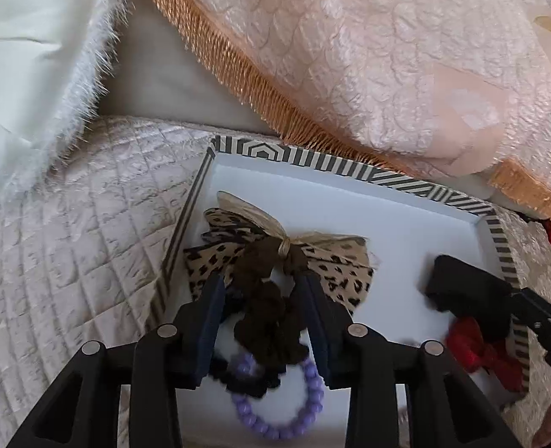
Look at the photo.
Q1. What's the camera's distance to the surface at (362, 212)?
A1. ~0.23 meters

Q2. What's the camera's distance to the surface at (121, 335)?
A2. ~0.15 meters

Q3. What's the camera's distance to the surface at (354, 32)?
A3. ~0.19 meters

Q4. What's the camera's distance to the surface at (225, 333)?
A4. ~0.15 meters

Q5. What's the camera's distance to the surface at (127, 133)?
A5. ~0.27 meters

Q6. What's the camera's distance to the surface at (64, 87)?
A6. ~0.14 meters

